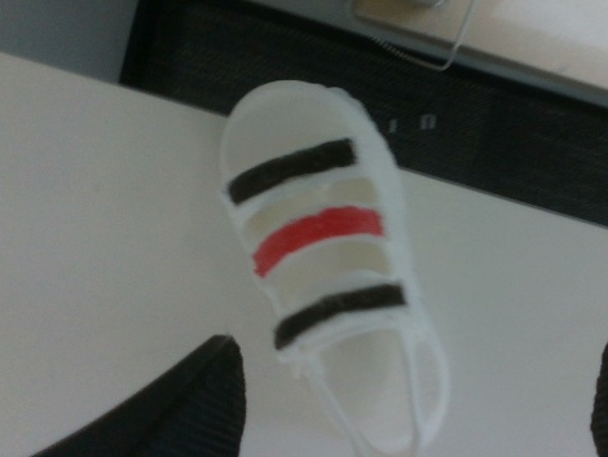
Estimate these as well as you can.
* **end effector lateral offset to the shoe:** left by 2.5 centimetres
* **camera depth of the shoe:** 17.4 centimetres
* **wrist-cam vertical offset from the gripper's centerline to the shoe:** up by 0.4 centimetres
